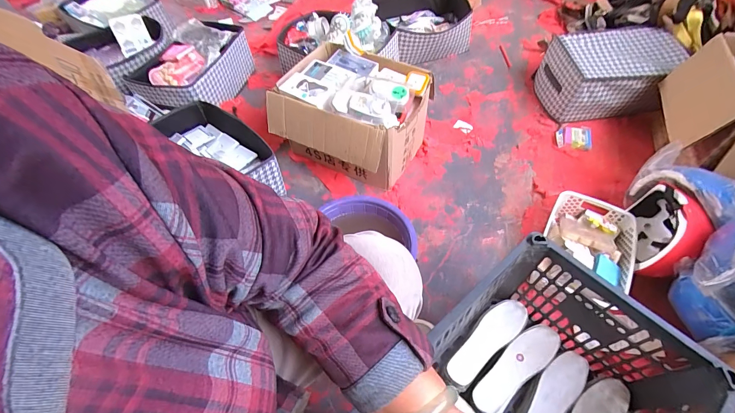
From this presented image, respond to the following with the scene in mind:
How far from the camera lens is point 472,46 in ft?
5.05

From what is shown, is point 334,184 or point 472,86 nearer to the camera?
point 334,184

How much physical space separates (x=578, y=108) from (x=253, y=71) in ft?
4.42

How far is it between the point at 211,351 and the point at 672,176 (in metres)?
1.03

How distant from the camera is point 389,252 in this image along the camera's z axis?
39.3 centimetres

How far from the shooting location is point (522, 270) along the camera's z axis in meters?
0.68

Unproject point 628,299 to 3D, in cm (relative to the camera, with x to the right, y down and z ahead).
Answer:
(43.8, 15.6, 55.6)

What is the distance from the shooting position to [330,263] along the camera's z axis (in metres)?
0.31

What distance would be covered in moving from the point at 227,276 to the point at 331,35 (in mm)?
1252

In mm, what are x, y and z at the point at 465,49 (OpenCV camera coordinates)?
(446, -712, 1516)

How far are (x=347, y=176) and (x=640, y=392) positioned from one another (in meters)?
0.89

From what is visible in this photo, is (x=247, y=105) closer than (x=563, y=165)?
No

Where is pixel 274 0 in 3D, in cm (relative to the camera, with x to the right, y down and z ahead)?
(-63.0, -138.8, 225.1)

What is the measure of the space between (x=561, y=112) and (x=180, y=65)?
1.48 meters

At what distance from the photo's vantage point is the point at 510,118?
1.23 m

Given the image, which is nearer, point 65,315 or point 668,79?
point 65,315

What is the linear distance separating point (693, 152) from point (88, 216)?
1.25 metres

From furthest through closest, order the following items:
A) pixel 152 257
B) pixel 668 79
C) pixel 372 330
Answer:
1. pixel 668 79
2. pixel 372 330
3. pixel 152 257

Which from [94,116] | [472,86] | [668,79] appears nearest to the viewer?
[94,116]

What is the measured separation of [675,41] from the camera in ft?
3.83

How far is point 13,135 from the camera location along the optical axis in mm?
134

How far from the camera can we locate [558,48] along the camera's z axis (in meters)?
1.17

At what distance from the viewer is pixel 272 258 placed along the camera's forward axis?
27.2cm
